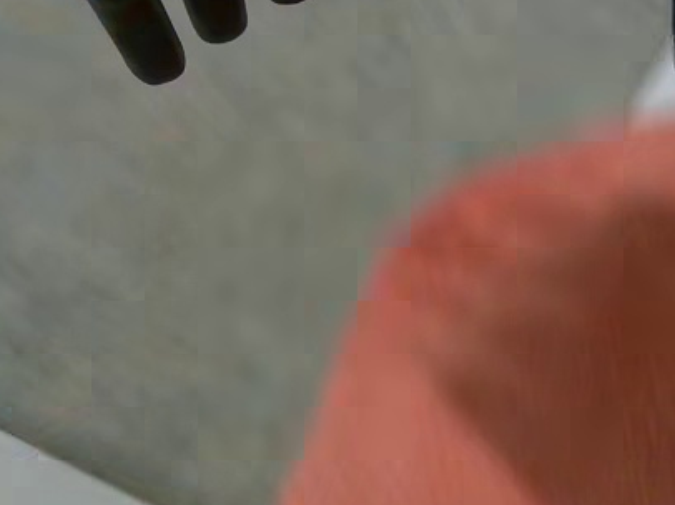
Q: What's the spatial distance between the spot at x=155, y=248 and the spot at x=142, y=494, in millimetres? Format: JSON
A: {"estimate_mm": 187}
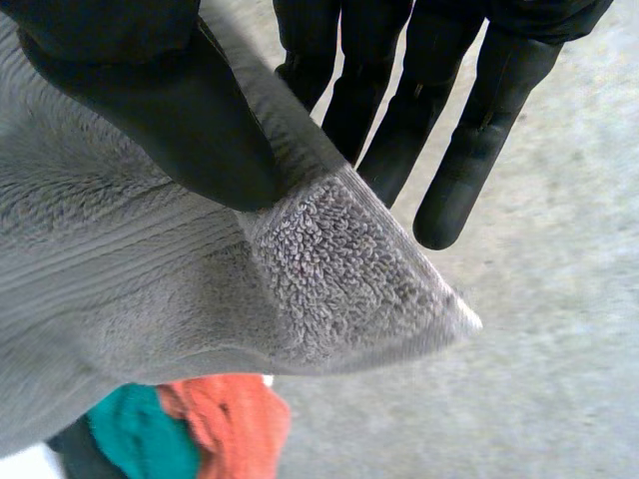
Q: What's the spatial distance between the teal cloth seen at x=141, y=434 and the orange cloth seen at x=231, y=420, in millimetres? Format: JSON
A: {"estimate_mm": 77}
